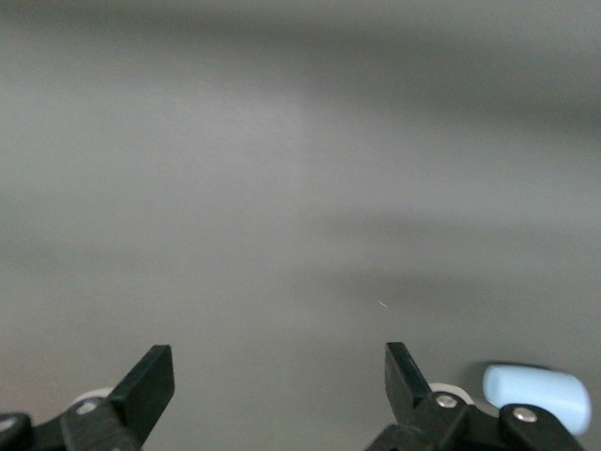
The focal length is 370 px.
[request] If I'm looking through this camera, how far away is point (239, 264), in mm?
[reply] 530 millimeters
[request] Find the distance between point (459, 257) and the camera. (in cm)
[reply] 50.9 centimeters
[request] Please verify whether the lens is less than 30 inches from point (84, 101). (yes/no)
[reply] yes
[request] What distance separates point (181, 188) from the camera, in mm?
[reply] 510 millimeters
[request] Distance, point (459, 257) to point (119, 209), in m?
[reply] 0.489 meters
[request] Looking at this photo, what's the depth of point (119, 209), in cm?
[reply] 52.2 centimeters
